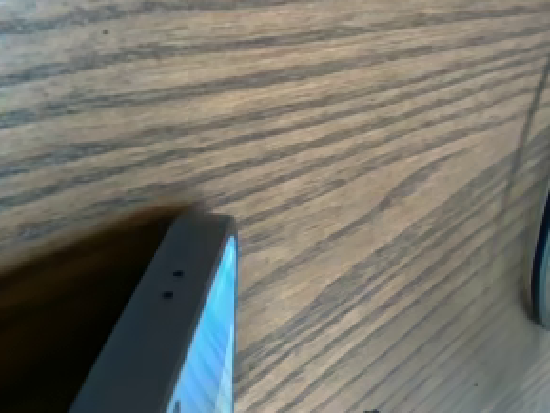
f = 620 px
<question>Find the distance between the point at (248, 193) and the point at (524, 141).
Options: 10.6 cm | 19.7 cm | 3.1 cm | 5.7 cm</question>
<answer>10.6 cm</answer>
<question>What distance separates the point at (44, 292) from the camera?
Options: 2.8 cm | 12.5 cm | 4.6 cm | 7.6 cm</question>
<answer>7.6 cm</answer>
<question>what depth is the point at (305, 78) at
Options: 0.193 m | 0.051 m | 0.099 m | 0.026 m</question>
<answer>0.099 m</answer>
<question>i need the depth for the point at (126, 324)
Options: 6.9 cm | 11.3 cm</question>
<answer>6.9 cm</answer>
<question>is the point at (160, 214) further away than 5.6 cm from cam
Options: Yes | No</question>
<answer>Yes</answer>
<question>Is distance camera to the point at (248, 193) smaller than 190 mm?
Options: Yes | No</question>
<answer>Yes</answer>
